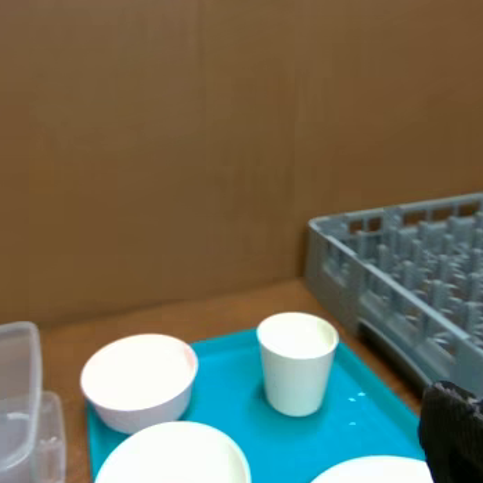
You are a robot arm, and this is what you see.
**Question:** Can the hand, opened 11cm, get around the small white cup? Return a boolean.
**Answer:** true

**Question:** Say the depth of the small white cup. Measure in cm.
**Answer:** 46.8cm.

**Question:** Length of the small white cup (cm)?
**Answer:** About 10.2cm.

